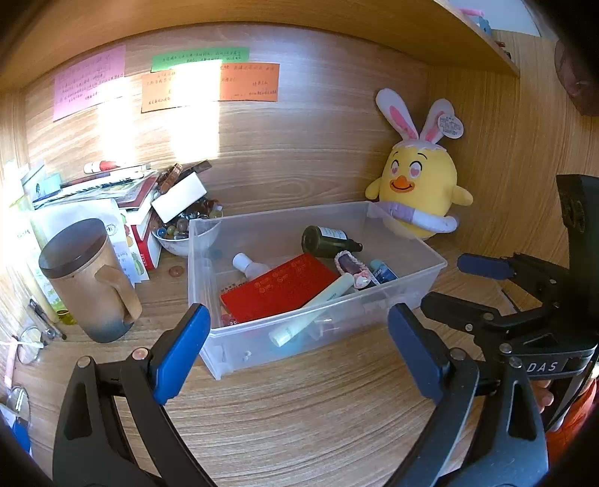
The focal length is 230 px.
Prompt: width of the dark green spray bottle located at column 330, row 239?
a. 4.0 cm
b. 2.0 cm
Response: a

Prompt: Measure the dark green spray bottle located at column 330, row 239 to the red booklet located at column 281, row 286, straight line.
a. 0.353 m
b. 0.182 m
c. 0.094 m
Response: c

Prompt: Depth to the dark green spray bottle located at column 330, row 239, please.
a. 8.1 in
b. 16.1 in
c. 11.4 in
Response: c

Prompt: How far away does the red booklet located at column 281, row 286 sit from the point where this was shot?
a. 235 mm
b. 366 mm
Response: a

